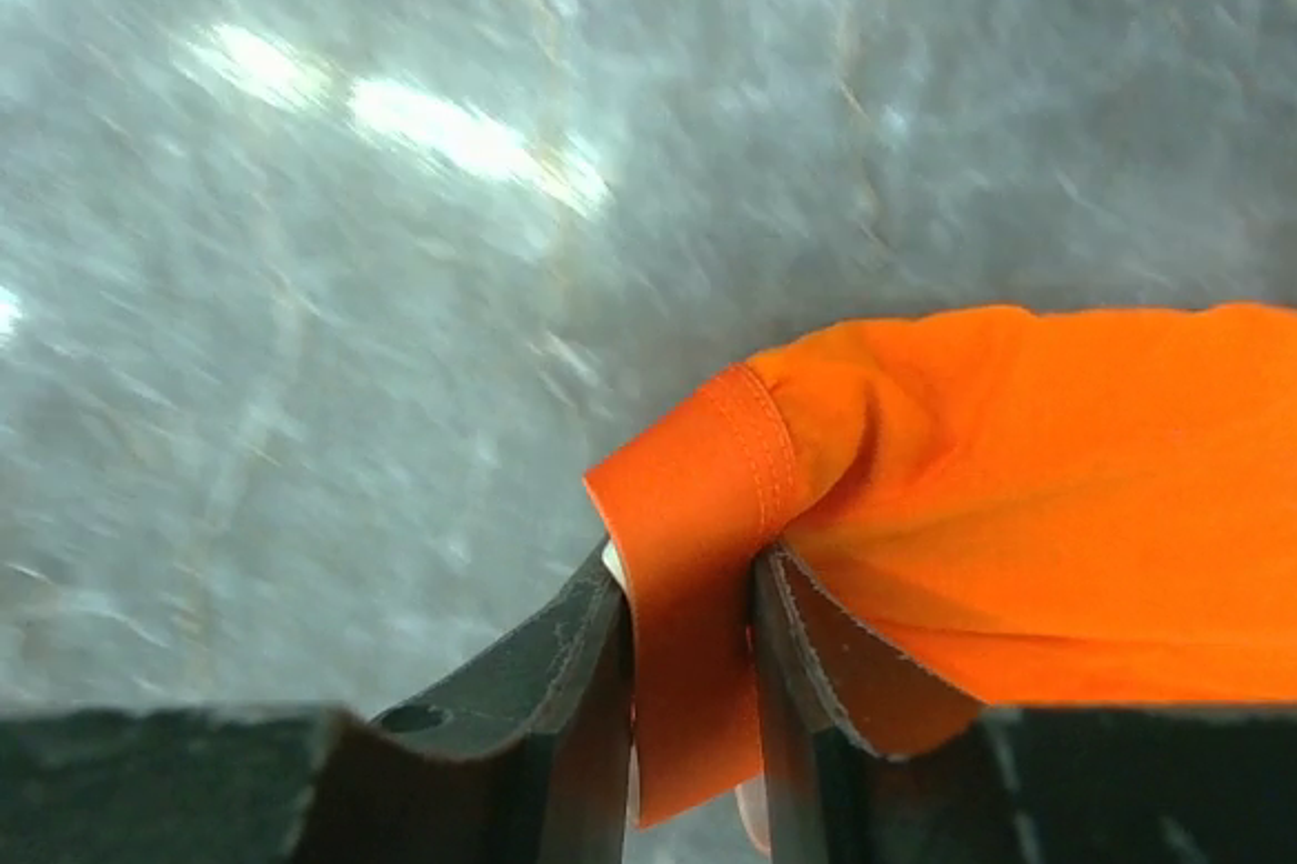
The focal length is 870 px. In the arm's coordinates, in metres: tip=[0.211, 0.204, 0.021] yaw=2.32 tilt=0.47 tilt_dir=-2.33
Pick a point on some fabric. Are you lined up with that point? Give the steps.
Fabric: pixel (1093, 505)
Going straight down, the gripper lands at: (695, 556)
Offset right in the image ≈ 0.065 m
Offset up in the image ≈ 0.011 m
Image right, in the arm's axes = (cos(yaw), sin(yaw)) = (cos(2.32), sin(2.32)) = (-0.681, 0.732)
Image up, in the arm's axes = (-sin(yaw), cos(yaw)) = (-0.732, -0.681)
Move = offset right × image right + offset up × image up = 0.065 × (-0.681, 0.732) + 0.011 × (-0.732, -0.681) = (-0.052, 0.040) m
Target = tip + move = (0.211, 0.204) + (-0.052, 0.040) = (0.159, 0.244) m
Distance to move = √((-0.052)² + 0.040²) = 0.066 m
Lined up (within 0.02 m)? 0.066 ≥ 0.02, so no
